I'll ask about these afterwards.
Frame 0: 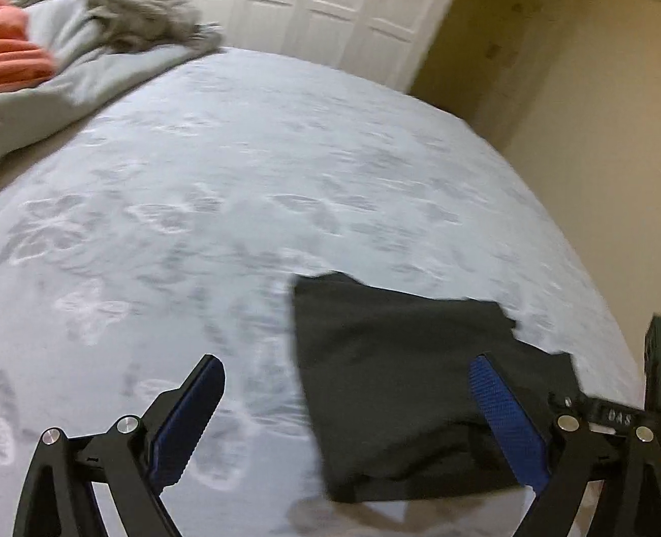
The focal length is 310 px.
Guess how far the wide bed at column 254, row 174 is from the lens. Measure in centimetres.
44.4
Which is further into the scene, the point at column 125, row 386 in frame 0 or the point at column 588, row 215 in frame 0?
point at column 588, row 215 in frame 0
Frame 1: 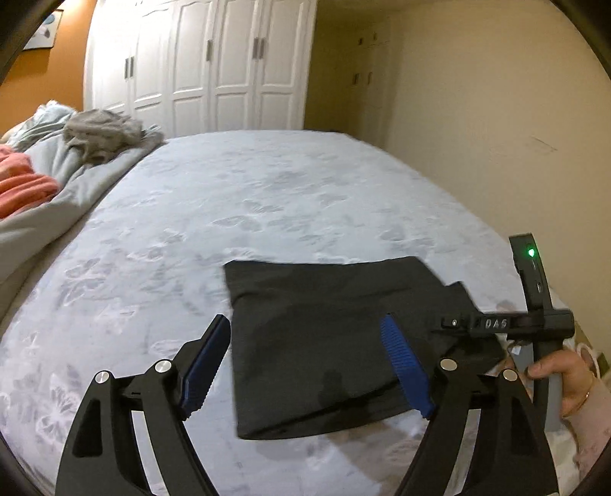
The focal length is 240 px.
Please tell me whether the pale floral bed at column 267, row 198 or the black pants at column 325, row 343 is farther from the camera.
pale floral bed
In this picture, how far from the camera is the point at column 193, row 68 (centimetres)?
140.7
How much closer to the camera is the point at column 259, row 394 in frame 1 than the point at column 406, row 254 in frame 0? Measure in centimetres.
21.9
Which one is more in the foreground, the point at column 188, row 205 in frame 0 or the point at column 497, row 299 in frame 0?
point at column 188, row 205 in frame 0
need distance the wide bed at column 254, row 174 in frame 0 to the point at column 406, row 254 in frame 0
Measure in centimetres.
24.8
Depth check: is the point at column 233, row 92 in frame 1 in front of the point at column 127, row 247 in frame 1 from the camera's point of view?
nope
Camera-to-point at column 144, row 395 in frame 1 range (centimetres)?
5.2
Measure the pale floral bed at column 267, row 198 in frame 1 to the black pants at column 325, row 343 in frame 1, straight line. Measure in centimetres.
41.3
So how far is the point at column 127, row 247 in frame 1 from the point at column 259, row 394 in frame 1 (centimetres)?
39.0
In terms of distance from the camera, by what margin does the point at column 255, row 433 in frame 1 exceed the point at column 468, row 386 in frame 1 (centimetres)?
11.2
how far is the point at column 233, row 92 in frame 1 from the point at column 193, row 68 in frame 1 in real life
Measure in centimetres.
48.0
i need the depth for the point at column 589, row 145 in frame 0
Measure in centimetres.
157.8
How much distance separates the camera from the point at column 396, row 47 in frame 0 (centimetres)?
169.6
